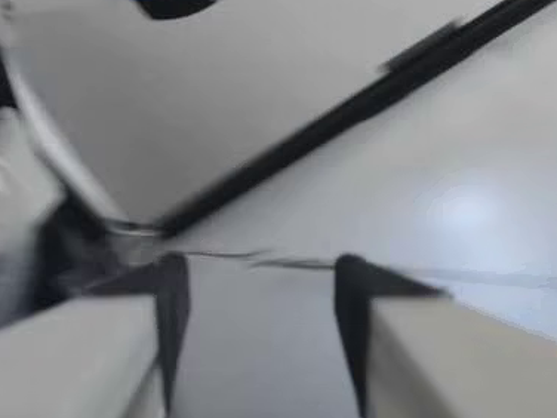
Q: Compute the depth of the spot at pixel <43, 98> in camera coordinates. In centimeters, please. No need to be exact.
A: 82cm.
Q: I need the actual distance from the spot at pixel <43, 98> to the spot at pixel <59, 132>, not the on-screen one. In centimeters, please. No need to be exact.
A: 3cm.
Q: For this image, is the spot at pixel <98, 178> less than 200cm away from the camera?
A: Yes.
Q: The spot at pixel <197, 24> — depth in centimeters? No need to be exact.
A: 80cm.
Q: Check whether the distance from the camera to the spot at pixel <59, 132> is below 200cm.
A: Yes.
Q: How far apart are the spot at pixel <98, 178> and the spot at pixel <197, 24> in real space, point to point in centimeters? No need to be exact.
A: 16cm.
